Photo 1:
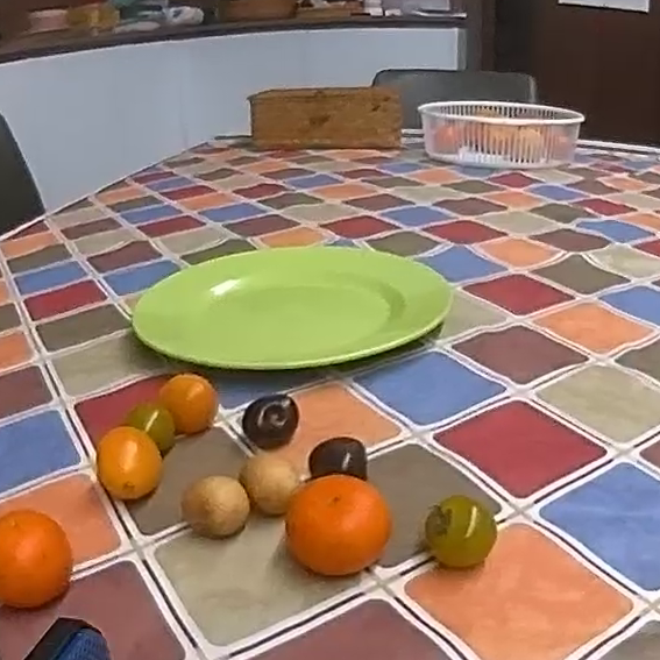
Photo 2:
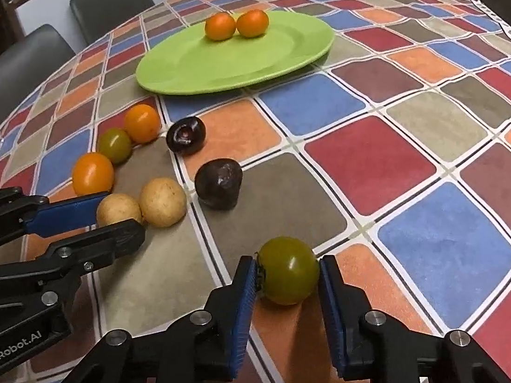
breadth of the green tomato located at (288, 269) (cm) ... 2.3
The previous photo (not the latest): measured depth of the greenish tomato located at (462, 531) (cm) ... 27.4
